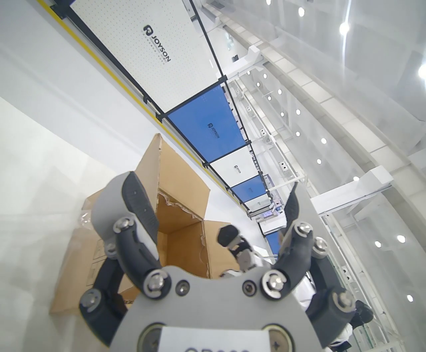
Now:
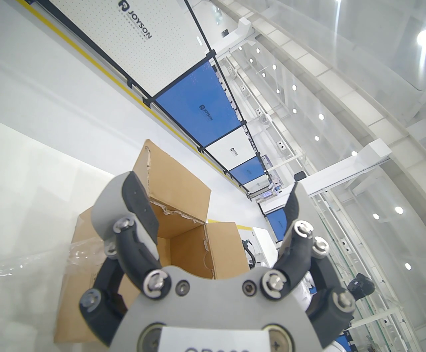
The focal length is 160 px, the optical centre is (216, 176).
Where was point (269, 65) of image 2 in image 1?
[274, 89]
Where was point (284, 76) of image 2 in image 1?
[289, 101]
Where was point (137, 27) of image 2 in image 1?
[158, 50]
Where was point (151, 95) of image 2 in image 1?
[164, 111]
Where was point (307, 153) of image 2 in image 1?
[309, 176]
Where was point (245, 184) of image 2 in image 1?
[246, 202]
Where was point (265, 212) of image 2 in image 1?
[264, 232]
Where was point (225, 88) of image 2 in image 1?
[232, 108]
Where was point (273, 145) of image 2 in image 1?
[275, 165]
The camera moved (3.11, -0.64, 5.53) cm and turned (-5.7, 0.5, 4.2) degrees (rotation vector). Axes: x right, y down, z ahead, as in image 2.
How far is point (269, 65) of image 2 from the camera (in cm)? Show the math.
Same point in image 1: (274, 89)
Lens distortion: small
Without the rotation = (274, 89) rotated by (5.7, -0.5, -4.2) degrees = (269, 63)
Shift in y = 63 - 65 = -2 px, too small to triangulate
Estimated depth ~ 940.4 cm
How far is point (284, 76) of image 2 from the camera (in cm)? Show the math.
Same point in image 1: (289, 101)
Lens distortion: small
Without the rotation = (289, 101) rotated by (5.7, -0.5, -4.2) degrees = (285, 75)
Shift in x = 285 - 284 = 1 px, too small to triangulate
Estimated depth ~ 895.8 cm
